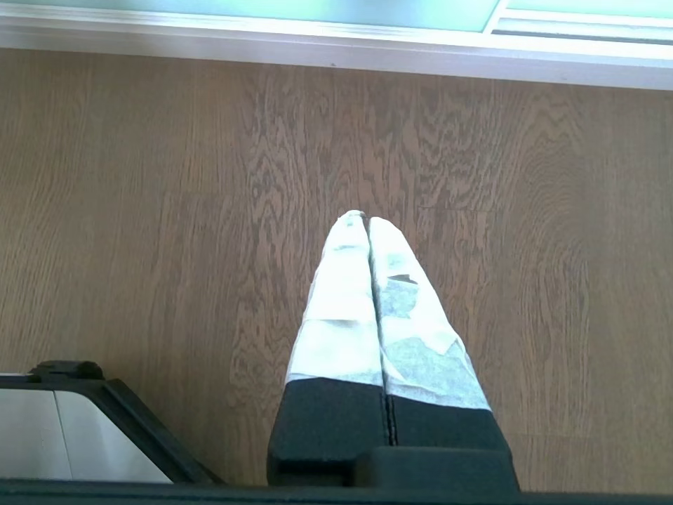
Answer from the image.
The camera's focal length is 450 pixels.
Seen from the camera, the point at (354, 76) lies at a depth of 29 inches.
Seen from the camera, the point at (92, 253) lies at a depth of 27 inches.
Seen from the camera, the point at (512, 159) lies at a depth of 29 inches.
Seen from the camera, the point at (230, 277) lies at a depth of 27 inches.
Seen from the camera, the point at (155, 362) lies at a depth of 26 inches.
